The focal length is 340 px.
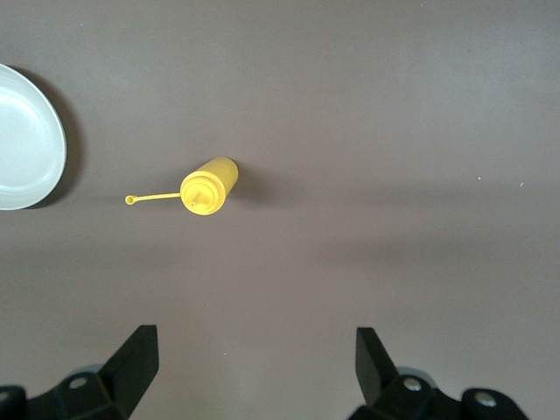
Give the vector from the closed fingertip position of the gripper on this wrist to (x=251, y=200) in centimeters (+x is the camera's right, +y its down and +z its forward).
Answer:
(-3.4, -7.5, 33.6)

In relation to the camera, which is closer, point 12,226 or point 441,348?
point 12,226

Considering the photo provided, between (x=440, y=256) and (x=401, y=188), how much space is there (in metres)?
0.130

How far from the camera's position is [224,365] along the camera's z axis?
0.579 meters

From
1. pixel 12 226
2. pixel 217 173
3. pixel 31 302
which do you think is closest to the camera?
pixel 217 173

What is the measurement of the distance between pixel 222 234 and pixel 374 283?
0.251m

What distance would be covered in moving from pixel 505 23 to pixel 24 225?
73.9 cm

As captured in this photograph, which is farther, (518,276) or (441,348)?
(441,348)

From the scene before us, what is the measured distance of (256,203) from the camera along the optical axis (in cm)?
50.1

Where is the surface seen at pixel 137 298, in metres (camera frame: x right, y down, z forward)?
(-0.234, 0.142, 0.546)

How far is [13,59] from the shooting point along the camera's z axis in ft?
1.480

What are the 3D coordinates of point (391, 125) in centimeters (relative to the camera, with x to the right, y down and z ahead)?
(15.3, -12.0, 47.3)

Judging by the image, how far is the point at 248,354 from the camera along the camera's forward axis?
57.3 centimetres

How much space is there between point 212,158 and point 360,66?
0.784 ft

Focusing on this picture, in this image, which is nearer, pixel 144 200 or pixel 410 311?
pixel 144 200

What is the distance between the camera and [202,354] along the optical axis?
0.574m

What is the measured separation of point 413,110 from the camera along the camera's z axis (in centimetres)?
46.8

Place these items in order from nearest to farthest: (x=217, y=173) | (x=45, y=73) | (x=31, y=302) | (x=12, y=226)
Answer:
(x=217, y=173)
(x=45, y=73)
(x=12, y=226)
(x=31, y=302)

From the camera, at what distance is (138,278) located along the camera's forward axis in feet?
1.759

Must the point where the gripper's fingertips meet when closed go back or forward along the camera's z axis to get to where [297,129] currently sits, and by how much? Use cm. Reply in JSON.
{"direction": "forward", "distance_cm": 30.9}

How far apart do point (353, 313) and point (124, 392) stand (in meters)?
0.477

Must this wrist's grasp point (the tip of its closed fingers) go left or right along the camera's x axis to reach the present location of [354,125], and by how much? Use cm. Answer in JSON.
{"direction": "right", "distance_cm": 11.2}

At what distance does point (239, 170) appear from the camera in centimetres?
48.8

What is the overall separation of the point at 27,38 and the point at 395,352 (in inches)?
28.30

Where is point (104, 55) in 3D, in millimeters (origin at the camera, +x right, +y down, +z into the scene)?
(-238, -209, 449)

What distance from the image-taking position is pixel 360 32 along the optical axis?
442mm

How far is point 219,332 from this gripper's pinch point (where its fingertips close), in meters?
0.432
